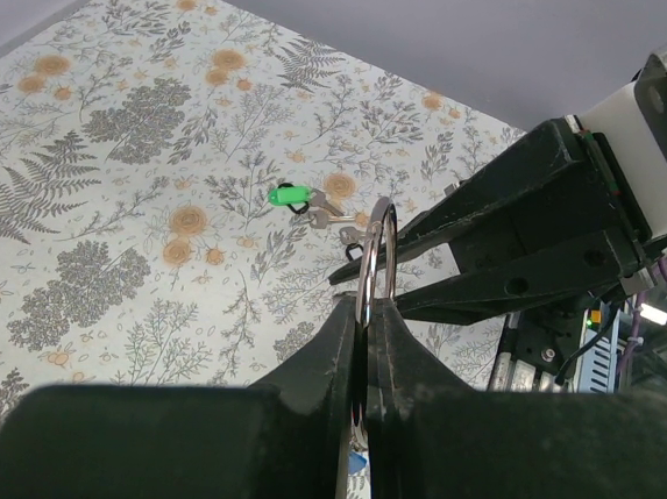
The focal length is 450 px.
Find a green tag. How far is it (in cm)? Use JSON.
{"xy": [297, 194], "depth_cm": 53.8}
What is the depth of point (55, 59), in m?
0.582
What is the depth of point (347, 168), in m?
0.583
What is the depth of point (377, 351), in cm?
9.5
